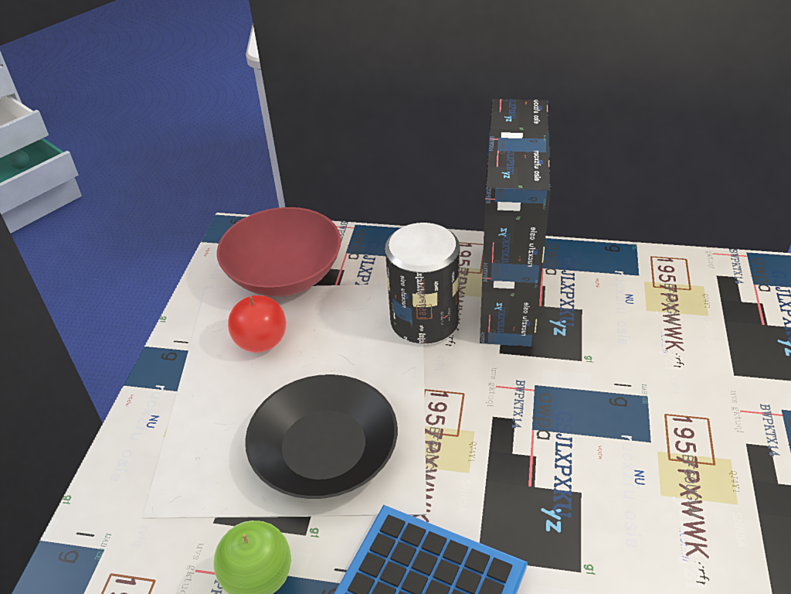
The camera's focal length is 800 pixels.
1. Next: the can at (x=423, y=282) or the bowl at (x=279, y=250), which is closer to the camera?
can
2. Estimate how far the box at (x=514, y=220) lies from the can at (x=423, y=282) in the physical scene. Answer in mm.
111
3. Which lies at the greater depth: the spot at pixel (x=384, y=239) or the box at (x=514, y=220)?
spot at pixel (x=384, y=239)
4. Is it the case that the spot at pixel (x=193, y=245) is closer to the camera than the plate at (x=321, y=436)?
no
